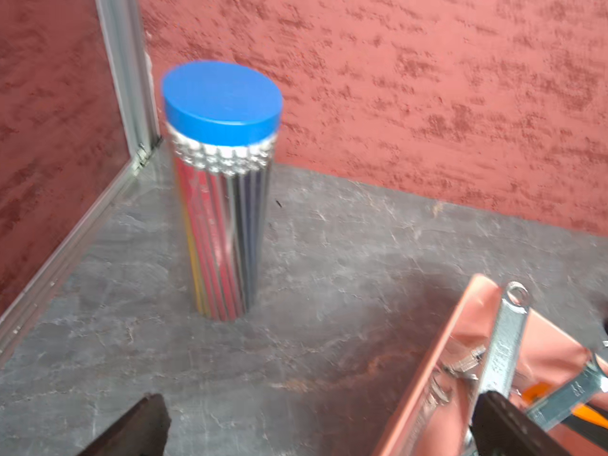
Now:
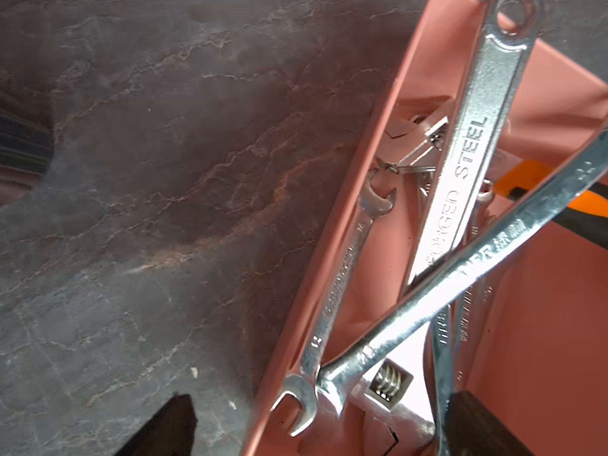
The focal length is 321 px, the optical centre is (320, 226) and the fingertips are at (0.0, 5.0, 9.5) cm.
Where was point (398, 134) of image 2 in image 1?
[453, 350]
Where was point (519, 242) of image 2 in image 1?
[544, 430]
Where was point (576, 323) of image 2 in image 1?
out of view
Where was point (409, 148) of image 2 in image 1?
[461, 360]
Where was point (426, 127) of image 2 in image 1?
[472, 350]
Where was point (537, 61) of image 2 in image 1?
[535, 323]
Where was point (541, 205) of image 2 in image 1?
[554, 407]
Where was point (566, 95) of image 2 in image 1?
[557, 348]
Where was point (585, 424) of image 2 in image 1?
out of view
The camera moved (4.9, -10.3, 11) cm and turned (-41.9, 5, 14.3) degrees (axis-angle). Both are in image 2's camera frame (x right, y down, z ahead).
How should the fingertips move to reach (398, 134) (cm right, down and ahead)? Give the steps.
Match in image 1: (453, 350)
Lens distortion: small, but non-square pixels can throw off triangulation
Estimated depth ≈ 20.3 cm
Right of the camera ≈ 4.9 cm
Down from the camera ≈ -5.5 cm
From the fingertips = (right, down, depth) − fingertips = (4.9, -5.5, 20.3) − (0.0, 5.0, 9.5) = (4.9, -10.5, 10.8) cm
Between the fingers? no
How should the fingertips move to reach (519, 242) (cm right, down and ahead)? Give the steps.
Match in image 1: (544, 430)
Lens distortion: small, but non-square pixels can throw off triangulation
Estimated depth ≈ 16.1 cm
Right of the camera = (x − centre x) × depth ÷ focal length = (519 − 320) × 16.1 ÷ 321 = 10.0 cm
Down from the camera = (y − centre y) × depth ÷ focal length = (242 − 226) × 16.1 ÷ 321 = 0.8 cm
From the fingertips = (right, down, depth) − fingertips = (10.0, 0.8, 16.1) − (0.0, 5.0, 9.5) = (10.0, -4.2, 6.6) cm
Between the fingers? no
